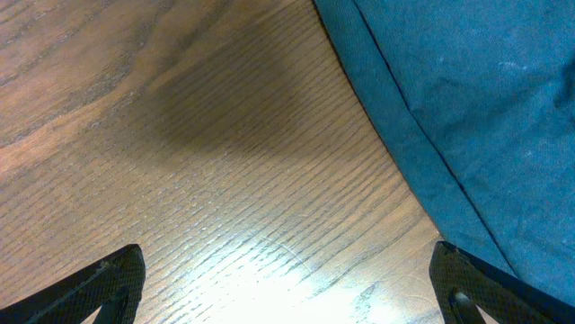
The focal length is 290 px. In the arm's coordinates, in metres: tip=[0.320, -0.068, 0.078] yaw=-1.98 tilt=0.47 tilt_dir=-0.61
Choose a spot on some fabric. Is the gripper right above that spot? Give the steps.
Fabric: pixel (460, 66)
Spot straight below the gripper: (271, 221)
Offset right in the image ≈ 0.117 m
Offset up in the image ≈ 0.098 m
Image right, in the arm's axes = (cos(yaw), sin(yaw)) = (cos(-1.98), sin(-1.98)) = (-0.398, -0.917)
Image up, in the arm's axes = (-sin(yaw), cos(yaw)) = (0.917, -0.398)
Move = offset right · image right + offset up · image up = 0.117 · (-0.398, -0.917) + 0.098 · (0.917, -0.398) = (0.043, -0.146) m
Target = tip + move = (0.320, -0.068) + (0.043, -0.146) = (0.363, -0.214) m
Distance to move = √(0.043² + (-0.146)²) = 0.152 m
Lined up (within 0.02 m)? 0.152 ≥ 0.02, so no
